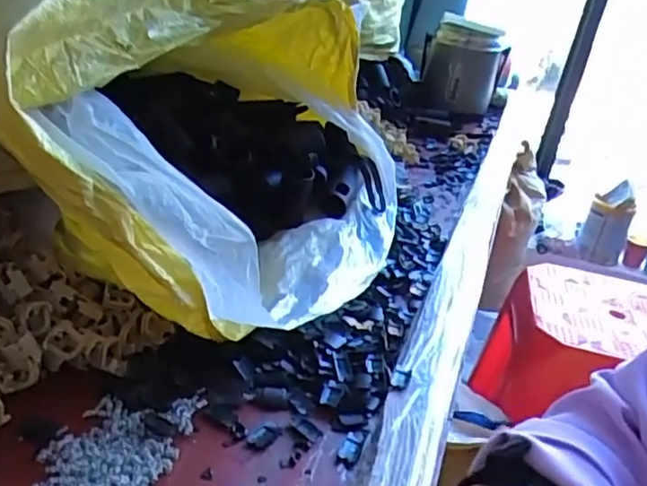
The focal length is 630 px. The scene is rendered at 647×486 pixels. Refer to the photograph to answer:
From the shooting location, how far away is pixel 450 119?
4.021 ft

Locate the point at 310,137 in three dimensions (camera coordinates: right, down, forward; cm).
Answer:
(-1.5, -11.6, 68.7)

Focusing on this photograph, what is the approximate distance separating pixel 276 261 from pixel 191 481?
0.766ft

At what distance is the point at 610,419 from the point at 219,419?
24.2cm

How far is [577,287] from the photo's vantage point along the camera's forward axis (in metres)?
1.172

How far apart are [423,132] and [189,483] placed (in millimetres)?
872

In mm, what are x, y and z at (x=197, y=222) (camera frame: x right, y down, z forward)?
(-80, -13, 397)

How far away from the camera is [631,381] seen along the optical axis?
300 millimetres

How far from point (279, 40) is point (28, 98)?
304mm

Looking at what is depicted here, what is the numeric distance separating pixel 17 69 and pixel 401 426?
37.4 cm

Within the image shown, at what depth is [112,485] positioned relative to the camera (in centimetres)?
35.5

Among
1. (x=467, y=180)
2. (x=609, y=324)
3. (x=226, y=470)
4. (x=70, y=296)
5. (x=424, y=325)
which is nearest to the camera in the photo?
(x=226, y=470)

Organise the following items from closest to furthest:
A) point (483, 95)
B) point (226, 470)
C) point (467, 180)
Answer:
point (226, 470) < point (467, 180) < point (483, 95)

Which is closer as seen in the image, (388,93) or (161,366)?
(161,366)

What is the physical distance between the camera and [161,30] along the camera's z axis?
546mm

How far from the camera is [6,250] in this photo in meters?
0.460

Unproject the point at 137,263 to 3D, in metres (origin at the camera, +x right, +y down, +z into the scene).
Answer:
(-0.123, 0.013, 0.409)

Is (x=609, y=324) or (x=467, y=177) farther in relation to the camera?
(x=609, y=324)

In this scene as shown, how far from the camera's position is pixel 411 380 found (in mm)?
469

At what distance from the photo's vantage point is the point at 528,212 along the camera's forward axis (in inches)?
63.20

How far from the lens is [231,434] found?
1.354ft

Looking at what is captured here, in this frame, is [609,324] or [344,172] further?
[609,324]

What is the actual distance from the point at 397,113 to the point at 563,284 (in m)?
0.436
